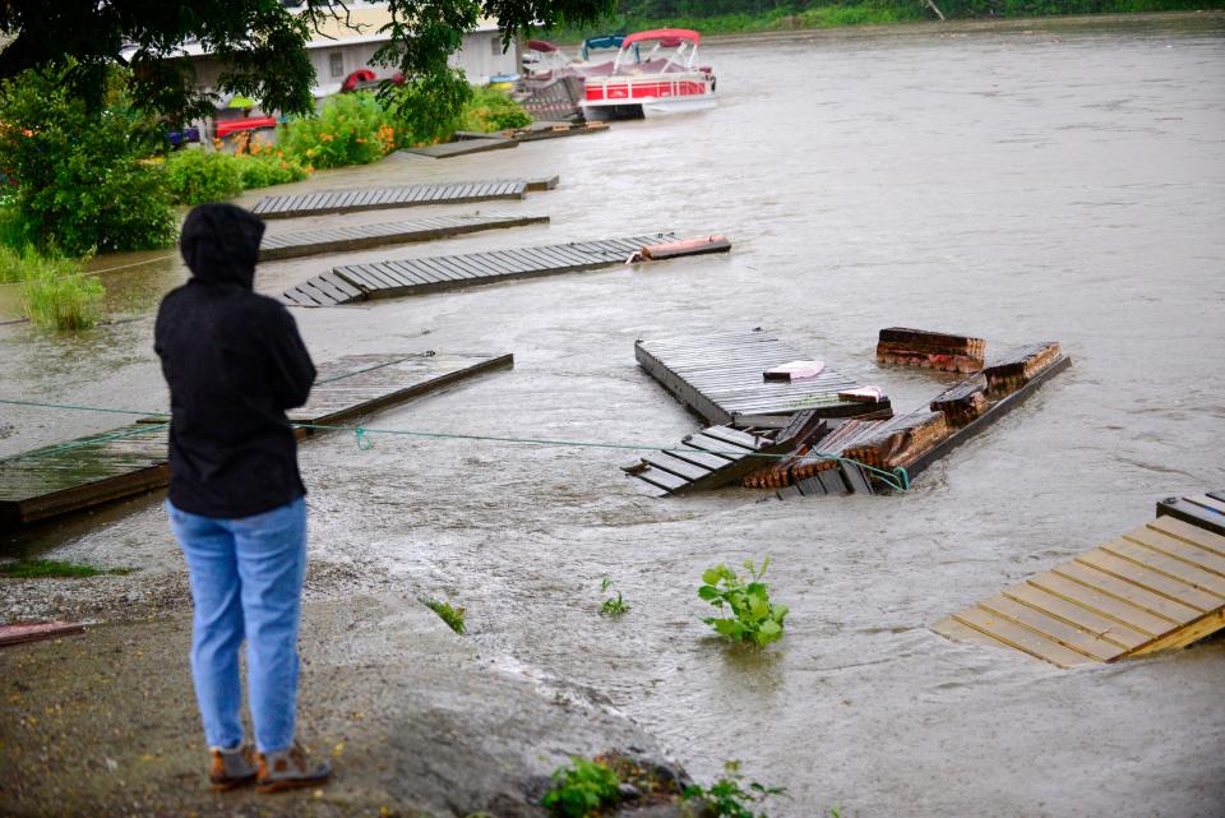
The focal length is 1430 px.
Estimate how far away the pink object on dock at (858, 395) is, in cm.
1053.1
